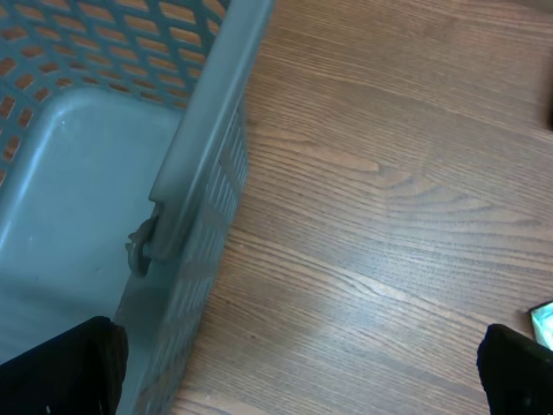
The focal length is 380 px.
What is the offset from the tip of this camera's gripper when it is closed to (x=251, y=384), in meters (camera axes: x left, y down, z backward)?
(0.029, 0.145, -0.284)

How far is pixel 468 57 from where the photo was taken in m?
0.426

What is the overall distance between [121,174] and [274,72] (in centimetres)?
20.6

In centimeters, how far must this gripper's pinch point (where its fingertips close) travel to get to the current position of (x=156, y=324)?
8.3

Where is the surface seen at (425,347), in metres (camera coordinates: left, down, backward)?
(-0.153, 0.144, -0.374)

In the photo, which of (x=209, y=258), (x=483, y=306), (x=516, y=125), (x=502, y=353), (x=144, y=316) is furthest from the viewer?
(x=516, y=125)

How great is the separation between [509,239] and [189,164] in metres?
0.371

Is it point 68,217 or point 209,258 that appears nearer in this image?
point 209,258

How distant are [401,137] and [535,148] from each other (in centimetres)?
15.1

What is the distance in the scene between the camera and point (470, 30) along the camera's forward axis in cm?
43.2

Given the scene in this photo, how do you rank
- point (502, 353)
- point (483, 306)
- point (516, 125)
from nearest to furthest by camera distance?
point (502, 353)
point (483, 306)
point (516, 125)

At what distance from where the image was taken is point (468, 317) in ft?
1.232

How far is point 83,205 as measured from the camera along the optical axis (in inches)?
15.71

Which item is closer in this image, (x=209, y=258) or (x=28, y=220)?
(x=209, y=258)

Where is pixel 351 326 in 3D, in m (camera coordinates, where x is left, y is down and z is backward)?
(-0.078, 0.123, -0.382)

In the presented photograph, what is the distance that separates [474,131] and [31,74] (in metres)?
0.463

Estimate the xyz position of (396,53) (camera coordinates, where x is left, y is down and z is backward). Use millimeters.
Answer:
(-142, -181, -432)

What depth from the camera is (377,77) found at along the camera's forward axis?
1.406ft

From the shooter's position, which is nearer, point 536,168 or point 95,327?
point 95,327

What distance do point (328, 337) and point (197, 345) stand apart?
0.135m

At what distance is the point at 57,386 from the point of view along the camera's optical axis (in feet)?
0.248

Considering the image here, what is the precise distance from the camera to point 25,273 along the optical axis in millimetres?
390

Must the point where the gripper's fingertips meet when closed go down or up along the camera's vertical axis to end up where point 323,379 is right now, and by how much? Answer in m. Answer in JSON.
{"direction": "down", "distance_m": 0.140}

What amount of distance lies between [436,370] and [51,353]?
38.5 cm

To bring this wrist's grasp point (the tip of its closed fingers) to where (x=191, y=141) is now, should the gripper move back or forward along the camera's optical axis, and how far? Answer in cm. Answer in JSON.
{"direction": "forward", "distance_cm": 6.4}

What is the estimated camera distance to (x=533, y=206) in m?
0.390

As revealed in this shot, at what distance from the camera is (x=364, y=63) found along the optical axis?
0.433 meters
